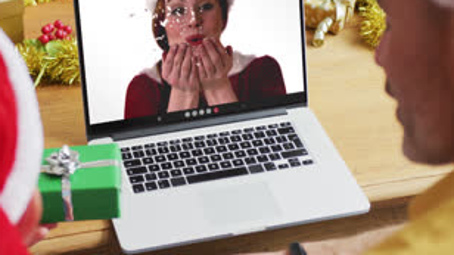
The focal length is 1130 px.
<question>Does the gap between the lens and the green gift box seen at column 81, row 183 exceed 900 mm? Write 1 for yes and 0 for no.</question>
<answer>1</answer>
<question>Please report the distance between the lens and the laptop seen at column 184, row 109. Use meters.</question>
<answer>1.722 m</answer>
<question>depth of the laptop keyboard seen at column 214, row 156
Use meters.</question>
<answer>1.679 m</answer>
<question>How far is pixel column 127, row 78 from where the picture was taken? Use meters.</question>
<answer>1.702 m</answer>
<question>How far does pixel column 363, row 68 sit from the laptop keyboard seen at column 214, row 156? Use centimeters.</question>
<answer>34.0 cm</answer>
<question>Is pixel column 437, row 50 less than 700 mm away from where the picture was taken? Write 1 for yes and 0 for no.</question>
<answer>0</answer>
